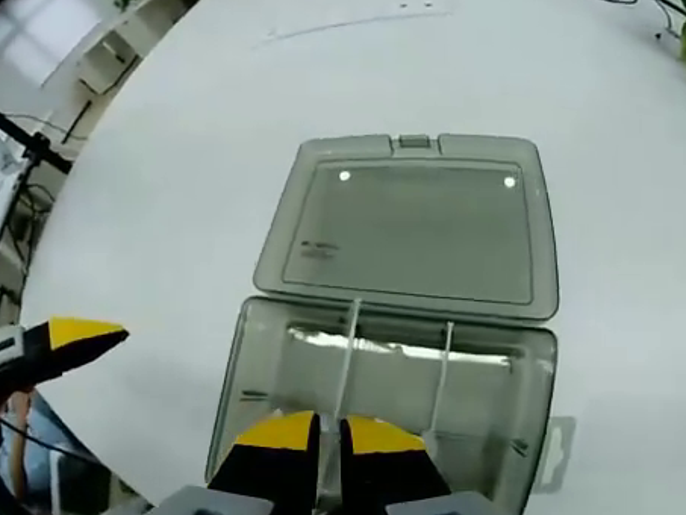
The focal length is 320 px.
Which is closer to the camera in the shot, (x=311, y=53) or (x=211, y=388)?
(x=211, y=388)

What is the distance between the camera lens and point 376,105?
10.18 inches

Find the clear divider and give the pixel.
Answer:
[349, 353]

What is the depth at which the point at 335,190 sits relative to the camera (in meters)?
0.204

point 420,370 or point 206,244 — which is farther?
point 206,244

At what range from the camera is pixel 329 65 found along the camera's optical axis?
1.000 ft

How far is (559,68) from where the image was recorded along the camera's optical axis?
8.65 inches

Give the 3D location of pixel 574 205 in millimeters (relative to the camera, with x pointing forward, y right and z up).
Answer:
(175, 158, 37)

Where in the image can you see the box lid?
(420, 229)

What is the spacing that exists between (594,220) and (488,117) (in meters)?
0.114

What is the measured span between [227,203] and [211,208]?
1.9 cm

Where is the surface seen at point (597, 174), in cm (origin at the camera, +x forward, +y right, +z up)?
(17.5, 18.8, 6.3)

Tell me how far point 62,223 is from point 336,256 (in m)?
0.543

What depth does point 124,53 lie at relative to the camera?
9.866 feet

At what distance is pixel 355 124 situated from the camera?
0.256 meters

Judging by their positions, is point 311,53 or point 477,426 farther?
point 311,53

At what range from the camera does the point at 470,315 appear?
5.38 inches

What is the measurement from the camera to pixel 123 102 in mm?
515

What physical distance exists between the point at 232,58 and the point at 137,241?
1.005 feet
